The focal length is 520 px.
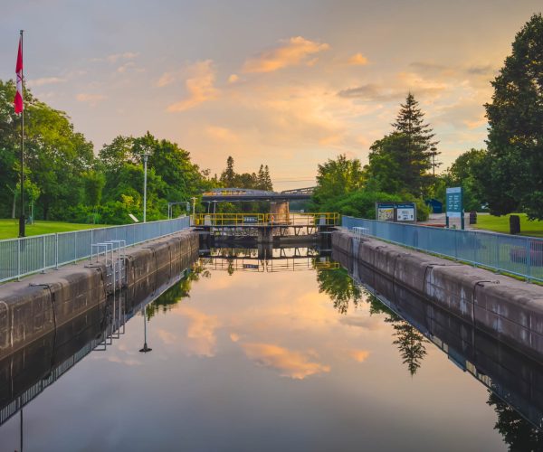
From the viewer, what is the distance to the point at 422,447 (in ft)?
23.9

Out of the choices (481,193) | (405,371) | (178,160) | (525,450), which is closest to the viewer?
(525,450)

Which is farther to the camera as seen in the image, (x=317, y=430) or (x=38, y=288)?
(x=38, y=288)

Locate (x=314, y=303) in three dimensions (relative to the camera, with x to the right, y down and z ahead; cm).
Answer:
(158, 285, 1909)

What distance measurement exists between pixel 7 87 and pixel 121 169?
14.8m

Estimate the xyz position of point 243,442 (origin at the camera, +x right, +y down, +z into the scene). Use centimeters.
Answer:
(-39, 308, 737)

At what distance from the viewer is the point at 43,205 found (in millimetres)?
65875

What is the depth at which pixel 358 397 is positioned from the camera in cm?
922

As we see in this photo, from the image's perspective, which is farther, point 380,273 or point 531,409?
point 380,273

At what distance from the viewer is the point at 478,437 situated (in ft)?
24.9

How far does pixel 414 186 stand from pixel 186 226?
127 feet

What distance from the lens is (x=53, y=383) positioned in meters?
9.84

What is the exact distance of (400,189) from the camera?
232ft

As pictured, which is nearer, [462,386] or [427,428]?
[427,428]

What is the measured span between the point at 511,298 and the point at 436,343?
2225 millimetres

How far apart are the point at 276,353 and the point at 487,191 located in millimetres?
23894

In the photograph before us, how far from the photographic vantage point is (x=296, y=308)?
1802 centimetres

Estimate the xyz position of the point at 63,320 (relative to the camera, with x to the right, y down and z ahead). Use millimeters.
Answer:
(-5539, 2522, 13812)

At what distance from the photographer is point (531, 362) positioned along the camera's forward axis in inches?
408

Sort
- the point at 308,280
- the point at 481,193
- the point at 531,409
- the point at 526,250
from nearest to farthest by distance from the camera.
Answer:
the point at 531,409
the point at 526,250
the point at 308,280
the point at 481,193

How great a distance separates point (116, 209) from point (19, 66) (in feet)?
83.9

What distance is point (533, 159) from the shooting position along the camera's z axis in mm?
27125

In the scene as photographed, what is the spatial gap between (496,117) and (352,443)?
30532mm
